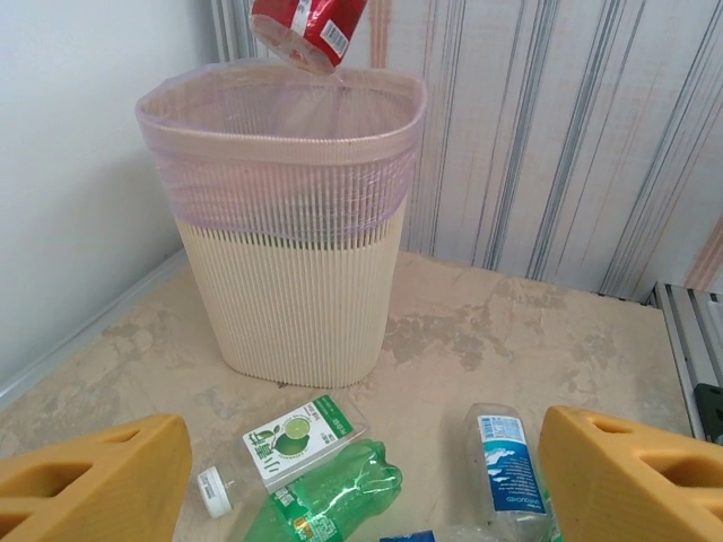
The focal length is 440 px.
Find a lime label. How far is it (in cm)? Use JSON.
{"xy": [295, 437], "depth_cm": 41.1}
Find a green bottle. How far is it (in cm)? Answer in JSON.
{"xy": [322, 507], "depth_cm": 34.6}
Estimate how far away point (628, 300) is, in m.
0.644
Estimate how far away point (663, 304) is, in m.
0.638
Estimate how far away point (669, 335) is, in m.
0.586
